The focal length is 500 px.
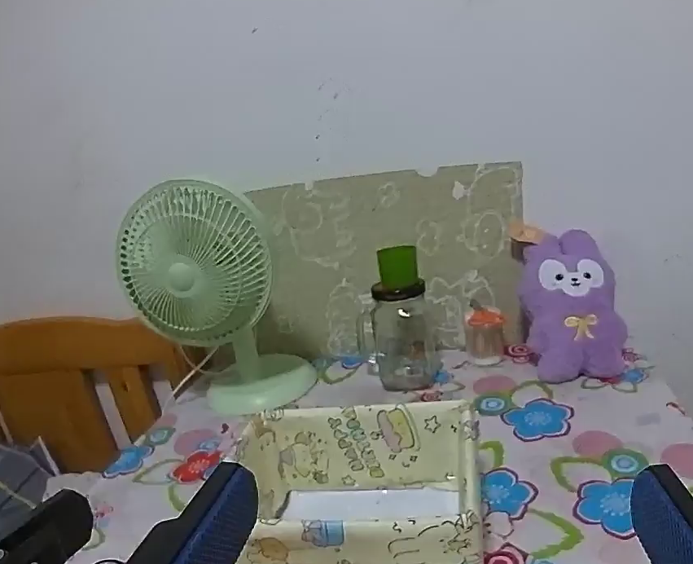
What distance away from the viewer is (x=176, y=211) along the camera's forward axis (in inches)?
22.69

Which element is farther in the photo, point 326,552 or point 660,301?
point 660,301

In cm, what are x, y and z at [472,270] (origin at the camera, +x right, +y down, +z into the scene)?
(19.1, -1.9, 74.7)

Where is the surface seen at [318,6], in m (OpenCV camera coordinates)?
(-0.060, -0.422, 0.693)

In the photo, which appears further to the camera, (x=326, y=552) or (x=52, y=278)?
(x=52, y=278)

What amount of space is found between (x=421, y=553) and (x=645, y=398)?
0.397 metres

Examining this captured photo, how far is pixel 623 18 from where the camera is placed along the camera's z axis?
599mm

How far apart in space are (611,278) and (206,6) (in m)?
0.762

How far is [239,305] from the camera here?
2.003 feet

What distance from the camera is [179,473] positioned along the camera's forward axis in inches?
21.56

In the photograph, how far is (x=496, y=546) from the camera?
0.352 metres

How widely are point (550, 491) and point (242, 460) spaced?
27.7 centimetres

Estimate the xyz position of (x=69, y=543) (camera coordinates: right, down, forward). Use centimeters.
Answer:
(-9.0, 7.5, 12.3)

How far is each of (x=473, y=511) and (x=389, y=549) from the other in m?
0.059

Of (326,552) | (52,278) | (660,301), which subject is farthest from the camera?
(52,278)

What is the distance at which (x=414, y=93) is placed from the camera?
0.701m

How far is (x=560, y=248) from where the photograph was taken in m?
0.667

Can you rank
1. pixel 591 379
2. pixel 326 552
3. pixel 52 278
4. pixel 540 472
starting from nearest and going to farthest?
pixel 326 552, pixel 540 472, pixel 591 379, pixel 52 278

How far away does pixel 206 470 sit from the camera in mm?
547

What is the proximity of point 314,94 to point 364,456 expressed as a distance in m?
0.536

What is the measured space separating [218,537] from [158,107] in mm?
834

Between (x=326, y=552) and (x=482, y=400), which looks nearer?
(x=326, y=552)

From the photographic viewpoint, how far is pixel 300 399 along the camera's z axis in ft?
2.259
